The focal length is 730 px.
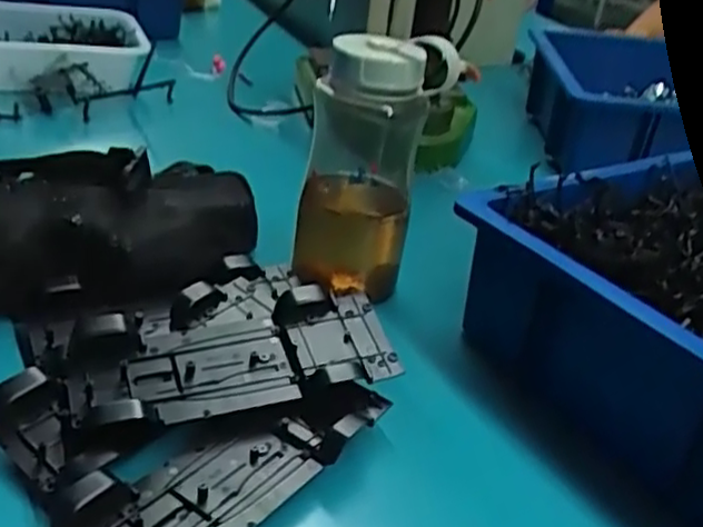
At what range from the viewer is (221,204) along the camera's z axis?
0.603m

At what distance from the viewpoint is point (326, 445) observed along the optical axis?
42.2cm

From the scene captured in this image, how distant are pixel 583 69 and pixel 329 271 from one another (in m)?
0.725

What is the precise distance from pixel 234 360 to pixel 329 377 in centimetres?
6.2

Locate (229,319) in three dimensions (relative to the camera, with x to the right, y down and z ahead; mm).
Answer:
(-81, 37, 488)

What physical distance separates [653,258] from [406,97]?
203mm

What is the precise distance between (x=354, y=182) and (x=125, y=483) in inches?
12.82

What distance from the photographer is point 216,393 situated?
436 mm

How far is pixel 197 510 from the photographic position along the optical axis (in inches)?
15.02

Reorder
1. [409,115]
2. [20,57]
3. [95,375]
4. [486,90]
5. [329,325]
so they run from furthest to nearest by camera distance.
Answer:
1. [486,90]
2. [20,57]
3. [409,115]
4. [329,325]
5. [95,375]

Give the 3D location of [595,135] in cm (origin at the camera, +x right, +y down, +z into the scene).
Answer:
(28.5, -15.0, 85.8)

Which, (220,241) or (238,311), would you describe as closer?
(238,311)

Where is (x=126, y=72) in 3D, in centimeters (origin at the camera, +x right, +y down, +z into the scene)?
(-27.5, -23.3, 89.5)

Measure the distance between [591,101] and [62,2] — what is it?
0.731 metres

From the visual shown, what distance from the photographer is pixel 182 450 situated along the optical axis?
414mm

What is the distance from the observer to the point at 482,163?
3.053 feet

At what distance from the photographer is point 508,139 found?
102.2 cm

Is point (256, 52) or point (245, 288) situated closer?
point (245, 288)

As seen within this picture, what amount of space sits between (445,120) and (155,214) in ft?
1.355

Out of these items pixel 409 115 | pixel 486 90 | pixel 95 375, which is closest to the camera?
pixel 95 375

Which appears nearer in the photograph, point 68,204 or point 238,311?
point 238,311

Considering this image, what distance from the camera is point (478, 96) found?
98.9cm

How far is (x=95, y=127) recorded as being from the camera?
0.857 metres
